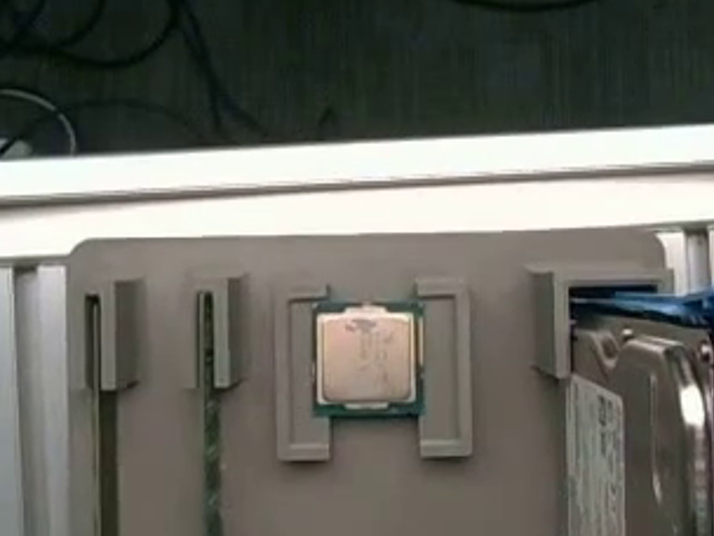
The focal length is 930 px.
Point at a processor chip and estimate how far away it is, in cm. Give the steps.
Position in the image: (367, 344)
Edge pixels: (368, 304), (368, 414)
Size in the image = 414 - 304 = 110 px
True size ≈ 3.7 cm
Depth = focal length × true size / size in the image = 930 × 3.7 / 110 = 31.3 cm
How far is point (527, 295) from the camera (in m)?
0.322
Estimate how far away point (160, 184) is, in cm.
32.7
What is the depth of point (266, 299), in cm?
31.8
